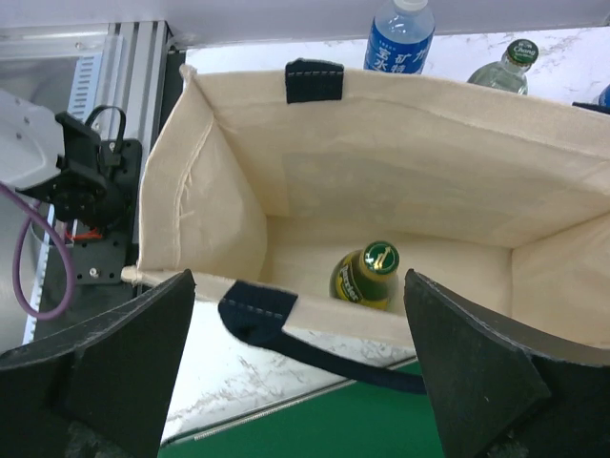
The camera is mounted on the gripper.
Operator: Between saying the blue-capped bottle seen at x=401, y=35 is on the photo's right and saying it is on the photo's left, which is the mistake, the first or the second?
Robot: The second.
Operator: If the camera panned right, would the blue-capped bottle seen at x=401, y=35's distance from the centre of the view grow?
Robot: No.
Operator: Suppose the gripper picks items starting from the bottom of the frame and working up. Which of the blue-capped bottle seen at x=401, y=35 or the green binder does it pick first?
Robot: The green binder.
